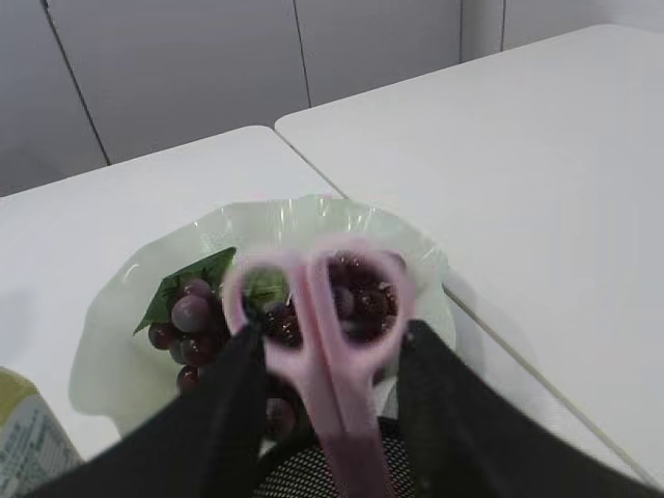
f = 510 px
Question: What left-right shift would put the TCP in line with the bottle?
Answer: left 9.6 centimetres

Question: The bottle: does the gripper go up or down in its camera picture to point straight at it?
Answer: down

Question: What's the depth of the bottle in this frame?
Answer: 16.9 centimetres

